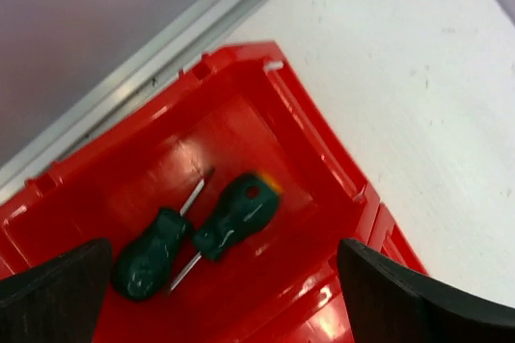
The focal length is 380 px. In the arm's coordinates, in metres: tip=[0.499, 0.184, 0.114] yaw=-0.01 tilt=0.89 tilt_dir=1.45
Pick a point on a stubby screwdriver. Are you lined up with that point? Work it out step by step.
Stubby screwdriver: at (249, 201)
Where the gripper would land if lowered vertically: (213, 233)
Error right in the image ≈ 0.020 m
Error up in the image ≈ 0.018 m
Image right, in the arm's axes = (cos(yaw), sin(yaw)) = (cos(-0.01), sin(-0.01)) = (1.000, -0.010)
Image up, in the arm's axes = (-sin(yaw), cos(yaw)) = (0.010, 1.000)
Move = error right * image right + error up * image up = 0.020 * (1.000, -0.010) + 0.018 * (0.010, 1.000) = (0.020, 0.018) m
Target = tip + move = (0.499, 0.184) + (0.020, 0.018) = (0.519, 0.202) m
Distance to move = sqrt(0.020^2 + 0.018^2) = 0.027 m
Lined up (within 0.02 m)? 0.027 >= 0.02, so no
